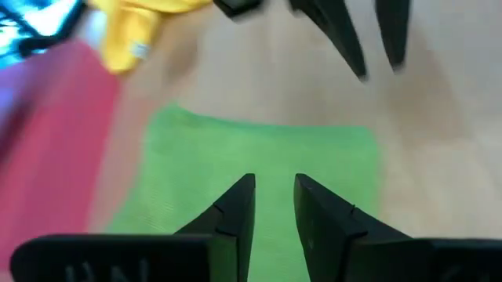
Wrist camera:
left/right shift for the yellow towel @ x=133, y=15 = Left 19.1 cm
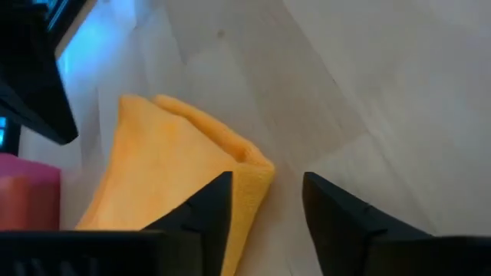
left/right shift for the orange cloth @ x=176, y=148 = Left 6.4 cm
